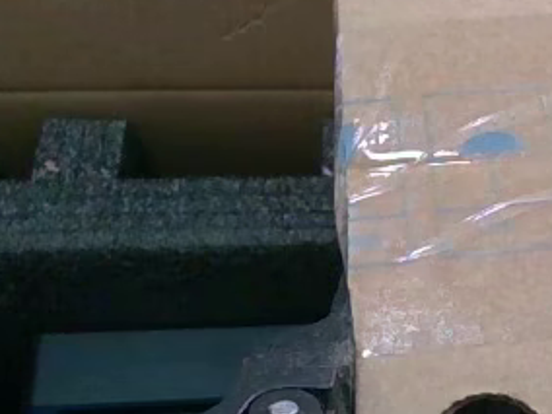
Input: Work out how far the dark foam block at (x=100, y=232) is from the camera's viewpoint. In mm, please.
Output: 408
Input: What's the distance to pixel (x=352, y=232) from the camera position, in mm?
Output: 141
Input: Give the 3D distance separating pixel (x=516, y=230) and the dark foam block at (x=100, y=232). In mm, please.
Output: 296
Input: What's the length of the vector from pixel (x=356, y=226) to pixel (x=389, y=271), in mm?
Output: 10
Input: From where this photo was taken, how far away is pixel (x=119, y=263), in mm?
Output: 412
